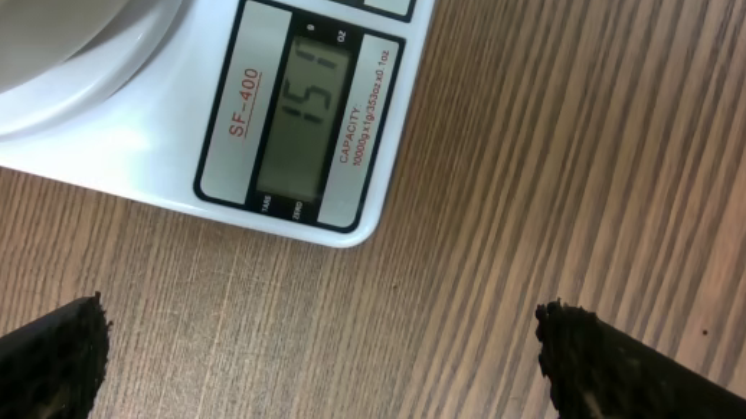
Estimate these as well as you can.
Tip to tip, the display measures about 5.1 cm.
The display sits 15.4 cm from the camera.
Measured from the camera, the scale is 15.0 cm away.
The span of the display from edge to edge is 2.0 cm.
